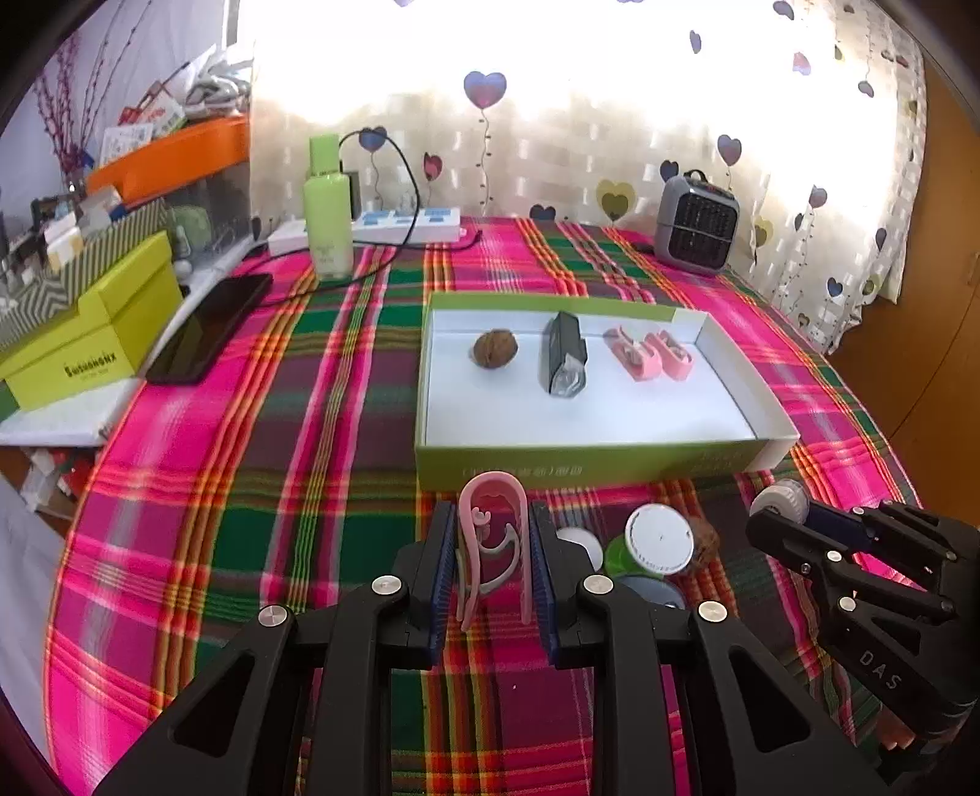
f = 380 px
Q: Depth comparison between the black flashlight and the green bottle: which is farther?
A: green bottle
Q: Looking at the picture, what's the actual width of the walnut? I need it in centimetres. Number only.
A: 3.0
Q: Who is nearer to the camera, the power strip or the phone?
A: phone
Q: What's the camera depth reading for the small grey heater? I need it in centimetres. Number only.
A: 40.0
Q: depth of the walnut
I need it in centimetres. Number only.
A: 24.4
